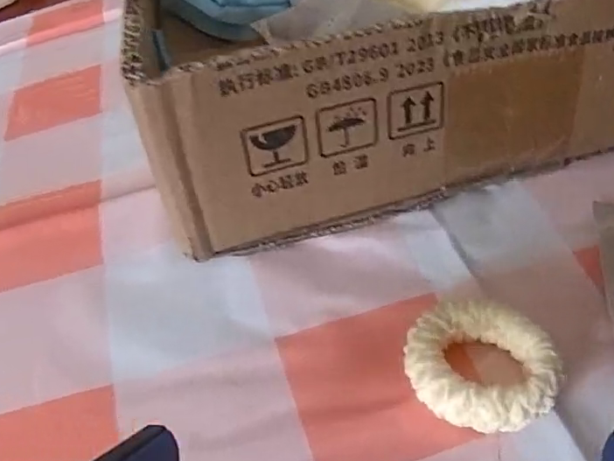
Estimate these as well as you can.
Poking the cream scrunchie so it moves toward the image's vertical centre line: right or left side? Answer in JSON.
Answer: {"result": "right"}
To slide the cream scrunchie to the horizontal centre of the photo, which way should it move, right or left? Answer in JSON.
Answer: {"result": "left"}
